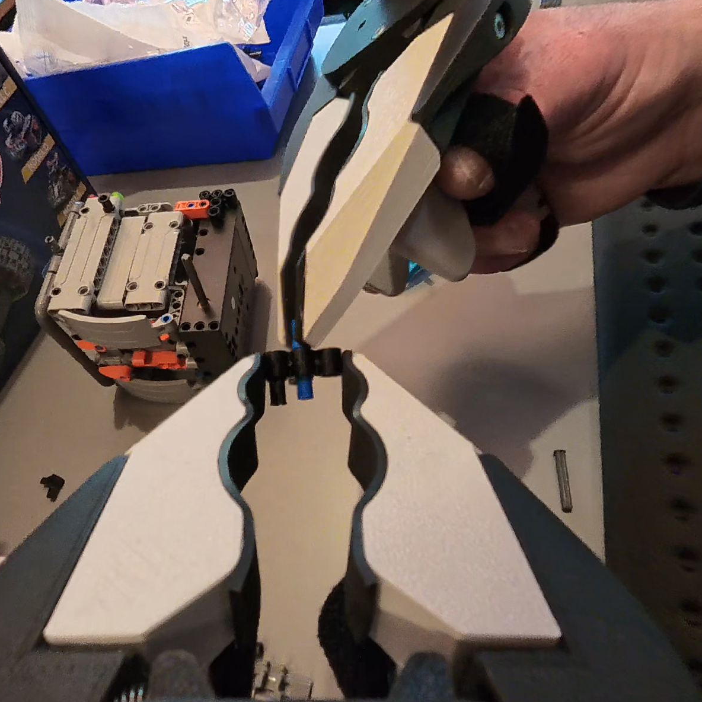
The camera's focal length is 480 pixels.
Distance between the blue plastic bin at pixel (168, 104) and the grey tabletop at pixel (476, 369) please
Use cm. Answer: Looks like 34.2 centimetres.
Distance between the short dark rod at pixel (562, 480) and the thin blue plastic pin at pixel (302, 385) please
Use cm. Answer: Looks like 16.9 centimetres.
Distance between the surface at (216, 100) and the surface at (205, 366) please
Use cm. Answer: Looks like 24.9 centimetres.
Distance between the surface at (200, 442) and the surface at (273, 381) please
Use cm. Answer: Looks like 5.0 centimetres.
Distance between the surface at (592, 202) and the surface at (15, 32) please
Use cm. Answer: Looks like 47.7 centimetres.
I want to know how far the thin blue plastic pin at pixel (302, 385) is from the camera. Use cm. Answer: Estimated at 14.4 centimetres.
